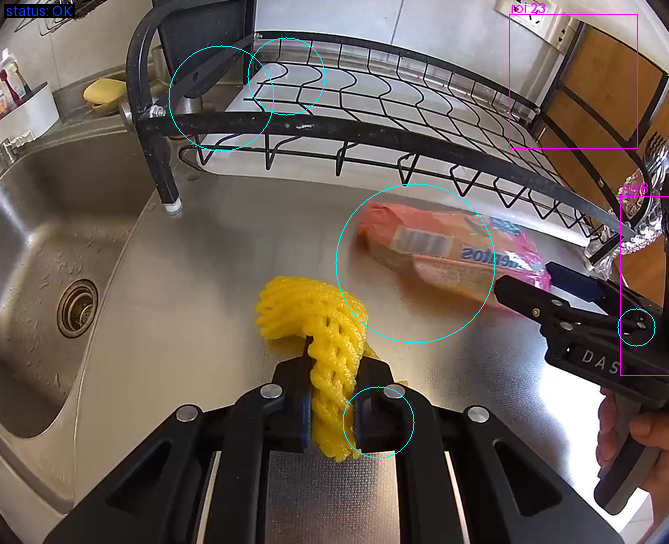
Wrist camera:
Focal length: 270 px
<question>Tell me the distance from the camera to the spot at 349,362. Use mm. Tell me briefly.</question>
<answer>Roughly 92 mm.</answer>
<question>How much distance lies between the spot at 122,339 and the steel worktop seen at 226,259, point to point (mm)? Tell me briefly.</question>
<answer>It comes to 81 mm.</answer>
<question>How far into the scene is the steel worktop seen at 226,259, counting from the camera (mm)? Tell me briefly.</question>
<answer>About 153 mm from the camera.</answer>
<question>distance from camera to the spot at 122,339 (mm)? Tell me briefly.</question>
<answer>Close to 117 mm.</answer>
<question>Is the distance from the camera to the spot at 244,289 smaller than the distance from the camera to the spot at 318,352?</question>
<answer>no</answer>
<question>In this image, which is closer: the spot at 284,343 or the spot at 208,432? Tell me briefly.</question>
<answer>The spot at 208,432 is closer to the camera.</answer>
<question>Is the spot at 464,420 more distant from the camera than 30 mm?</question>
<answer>yes</answer>
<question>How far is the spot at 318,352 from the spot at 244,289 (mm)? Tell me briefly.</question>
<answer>It's about 72 mm.</answer>
